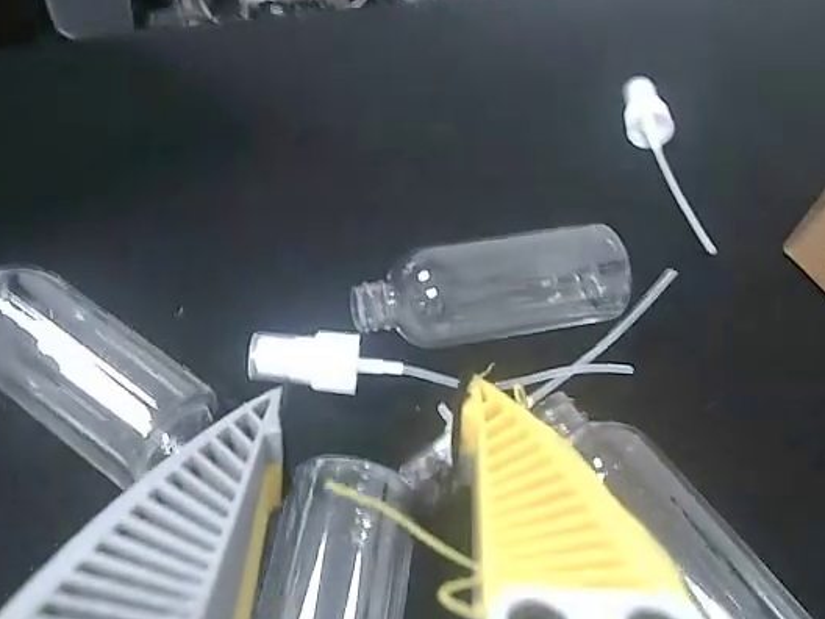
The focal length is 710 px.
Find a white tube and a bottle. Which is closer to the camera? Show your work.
White tube: at (669, 275), depth: about 33.6 cm
Bottle: at (457, 294), depth: about 27.8 cm
Compare the depths: 27.8 < 33.6
Answer: bottle
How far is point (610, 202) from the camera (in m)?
0.364
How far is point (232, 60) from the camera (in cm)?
40.7
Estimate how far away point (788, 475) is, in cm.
27.6
